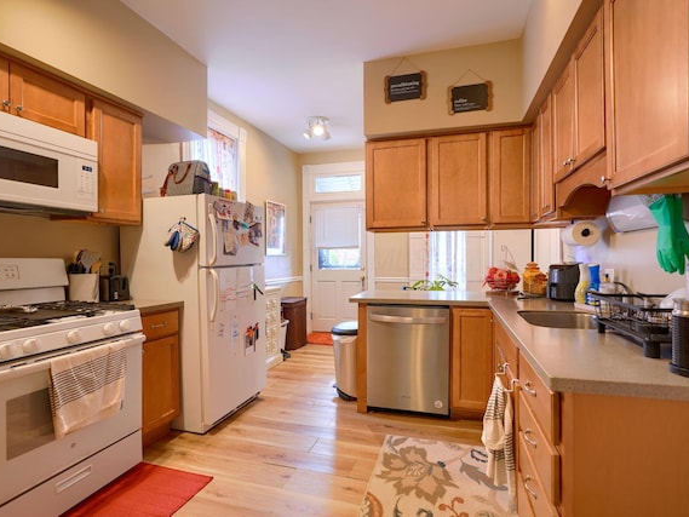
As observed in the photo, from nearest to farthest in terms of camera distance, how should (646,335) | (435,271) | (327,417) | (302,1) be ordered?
(646,335), (302,1), (327,417), (435,271)

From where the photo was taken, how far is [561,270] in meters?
2.36

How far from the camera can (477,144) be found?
2.90 meters

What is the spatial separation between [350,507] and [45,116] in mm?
2573

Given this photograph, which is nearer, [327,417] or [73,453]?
[73,453]

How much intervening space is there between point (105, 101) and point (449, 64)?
244cm

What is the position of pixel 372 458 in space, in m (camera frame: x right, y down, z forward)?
(0.17, 1.22, 2.23)

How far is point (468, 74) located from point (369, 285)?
3231mm

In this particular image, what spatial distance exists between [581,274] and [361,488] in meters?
1.77

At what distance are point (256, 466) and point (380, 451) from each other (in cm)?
76

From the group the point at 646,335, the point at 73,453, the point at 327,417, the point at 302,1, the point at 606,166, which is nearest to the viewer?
the point at 646,335

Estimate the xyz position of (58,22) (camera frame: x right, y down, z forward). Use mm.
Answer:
(-1529, -1265, 1997)

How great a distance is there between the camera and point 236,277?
2710 mm

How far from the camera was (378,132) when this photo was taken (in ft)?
9.90

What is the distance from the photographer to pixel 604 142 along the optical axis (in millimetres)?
1400

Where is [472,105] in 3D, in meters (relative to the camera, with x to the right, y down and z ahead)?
(0.99, -1.18, 2.81)

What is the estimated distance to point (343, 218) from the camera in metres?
5.54

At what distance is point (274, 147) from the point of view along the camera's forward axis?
497 centimetres

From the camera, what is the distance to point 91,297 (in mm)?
2339

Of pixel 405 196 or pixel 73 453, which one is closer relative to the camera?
pixel 73 453

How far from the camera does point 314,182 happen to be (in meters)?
5.65

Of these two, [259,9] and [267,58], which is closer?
[259,9]

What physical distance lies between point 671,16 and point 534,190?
5.97ft
